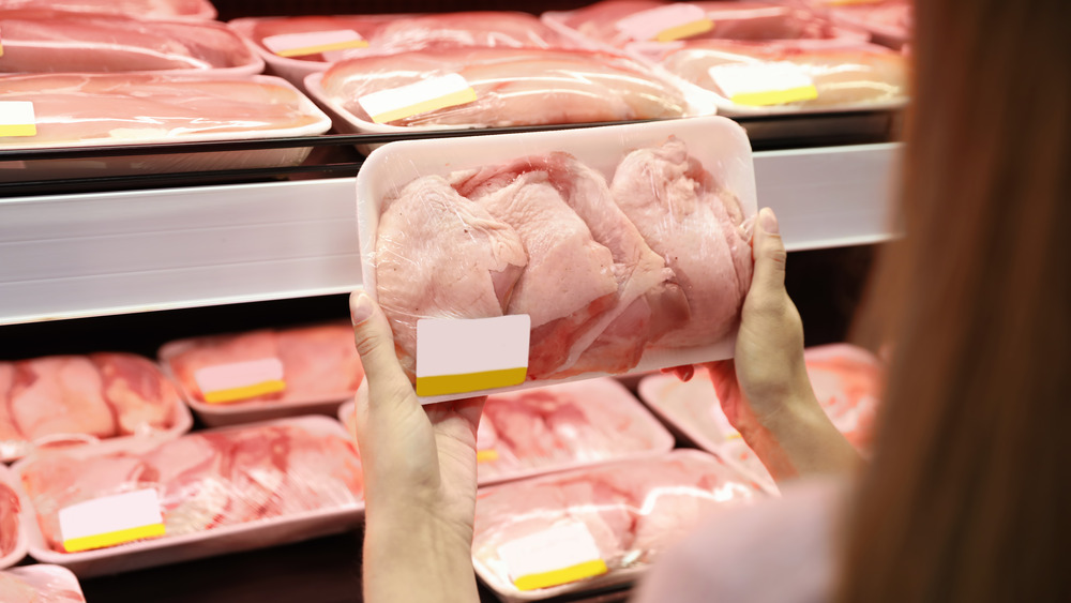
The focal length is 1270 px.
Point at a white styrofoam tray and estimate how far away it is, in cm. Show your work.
Pixel: (591, 152)
Edges: (357, 187), (752, 184)
Size in the image = sqrt((752 - 357)^2 + (187 - 184)^2) = 395 px
Actual size: about 24.2 cm
Distance = focal length * actual size / size in the image = 1270 * 24.2 / 395 = 77.8 cm
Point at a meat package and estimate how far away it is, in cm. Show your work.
Pixel: (563, 245)
Edges: (364, 252), (750, 239)
Size in the image = sqrt((750 - 364)^2 + (252 - 239)^2) = 386 px
Actual size: about 22.9 cm
Distance = focal length * actual size / size in the image = 1270 * 22.9 / 386 = 75.3 cm
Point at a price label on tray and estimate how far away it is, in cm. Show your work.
Pixel: (418, 98)
Edges: (361, 107), (471, 87)
Size in the image = sqrt((471 - 361)^2 + (107 - 87)^2) = 112 px
Actual size: about 7.3 cm
Distance = focal length * actual size / size in the image = 1270 * 7.3 / 112 = 82.8 cm
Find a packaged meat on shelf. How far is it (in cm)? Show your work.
Pixel: (495, 89)
Edges: (308, 89), (707, 102)
Size in the image = sqrt((707 - 308)^2 + (102 - 89)^2) = 399 px
Actual size: about 26.9 cm
Distance = focal length * actual size / size in the image = 1270 * 26.9 / 399 = 85.6 cm
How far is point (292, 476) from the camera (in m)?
1.028
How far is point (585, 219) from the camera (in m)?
0.756
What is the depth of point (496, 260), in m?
0.723
